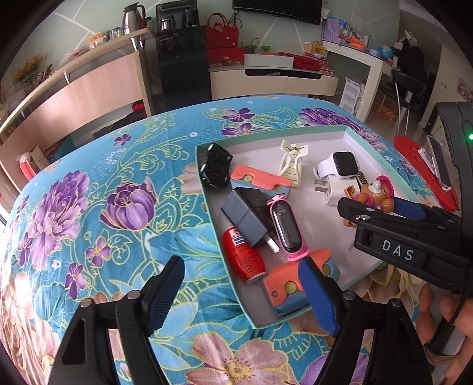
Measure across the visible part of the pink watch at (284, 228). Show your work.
Actual span ~ 1.8 cm
Opposite edges: (276, 232), (297, 223)
Span in pixels = sqrt((297 - 276)**2 + (232 - 223)**2) = 23 px
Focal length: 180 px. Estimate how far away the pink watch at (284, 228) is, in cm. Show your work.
Distance from the camera = focal length * actual span / span in pixels = 180 * 1.8 / 23 = 14.1 cm
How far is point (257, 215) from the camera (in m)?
0.151
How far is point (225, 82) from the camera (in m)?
1.065
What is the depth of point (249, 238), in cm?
15.6
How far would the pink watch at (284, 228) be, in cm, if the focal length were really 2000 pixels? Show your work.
Distance from the camera = focal length * actual span / span in pixels = 2000 * 1.8 / 23 = 156.5 cm
